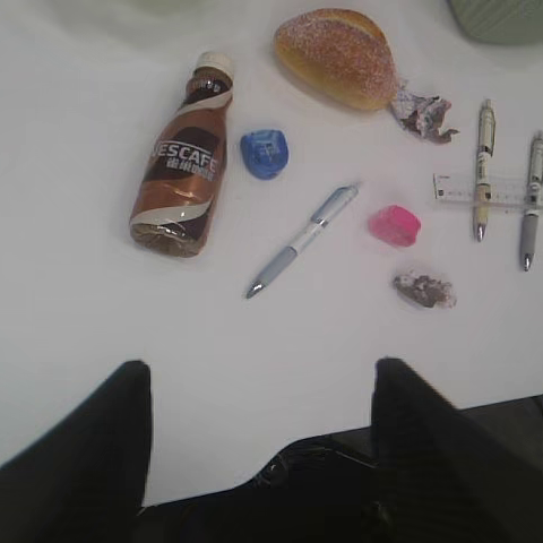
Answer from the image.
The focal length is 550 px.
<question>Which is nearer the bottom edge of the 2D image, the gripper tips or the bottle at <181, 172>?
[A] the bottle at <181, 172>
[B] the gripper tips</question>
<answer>B</answer>
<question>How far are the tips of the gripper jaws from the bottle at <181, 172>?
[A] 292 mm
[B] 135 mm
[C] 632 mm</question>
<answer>A</answer>
